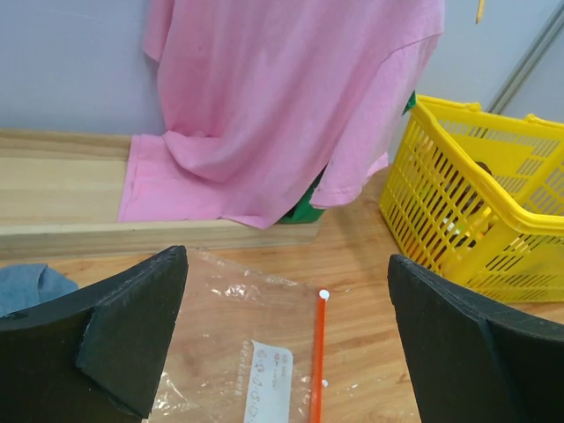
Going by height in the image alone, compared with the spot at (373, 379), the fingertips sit higher.
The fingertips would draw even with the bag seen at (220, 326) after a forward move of 4 inches.
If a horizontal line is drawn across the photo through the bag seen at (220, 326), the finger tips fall above it.
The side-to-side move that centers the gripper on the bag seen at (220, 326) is 4 inches left.
